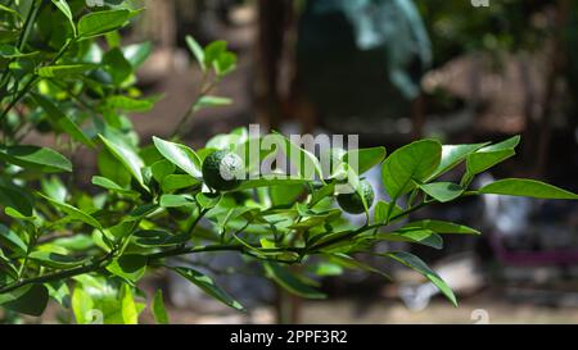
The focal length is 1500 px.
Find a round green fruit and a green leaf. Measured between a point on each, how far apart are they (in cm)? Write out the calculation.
Round green fruit: at (224, 171), depth ≈ 94.7 cm
Green leaf: at (442, 227), depth ≈ 97.0 cm
Gap in the image plane ≈ 14.5 cm
Depth gap = 97.0 − 94.7 = 2.3 cm
Straight-line distance = √(gap in the image plane² + depth gap²) = √(14.5² + 2.3²) = 14.7 cm
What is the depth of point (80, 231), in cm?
129.5
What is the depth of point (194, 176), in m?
0.96
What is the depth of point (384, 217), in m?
0.95
